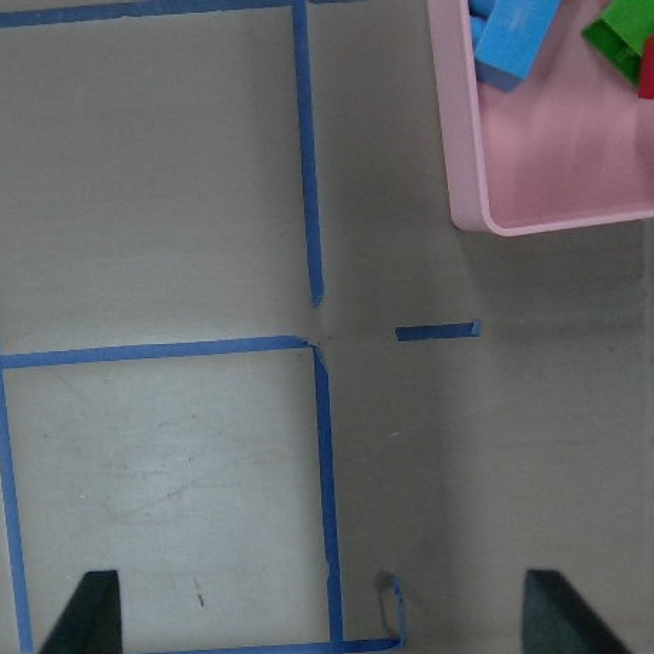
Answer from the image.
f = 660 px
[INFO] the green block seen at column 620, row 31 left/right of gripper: right
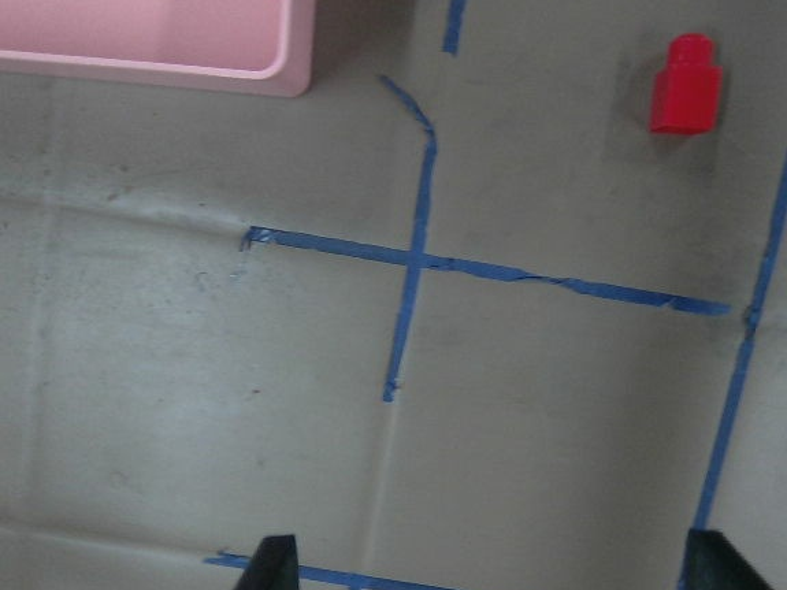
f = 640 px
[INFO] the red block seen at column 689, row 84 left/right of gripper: right
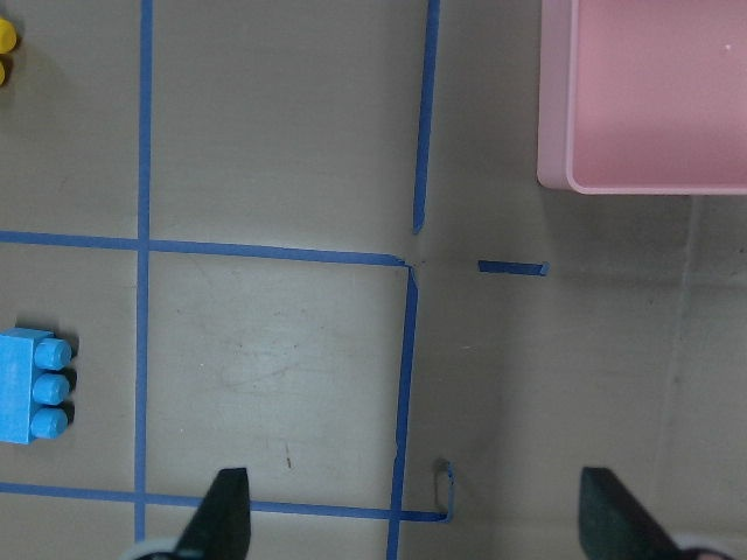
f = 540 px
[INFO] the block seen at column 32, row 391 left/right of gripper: left
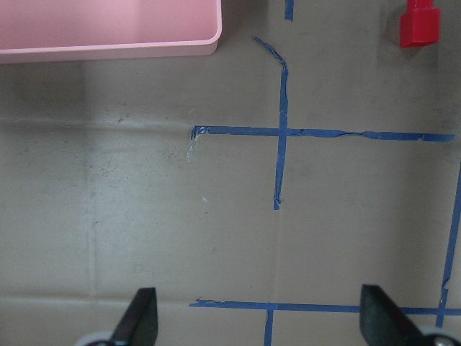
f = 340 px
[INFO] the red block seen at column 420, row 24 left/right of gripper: right
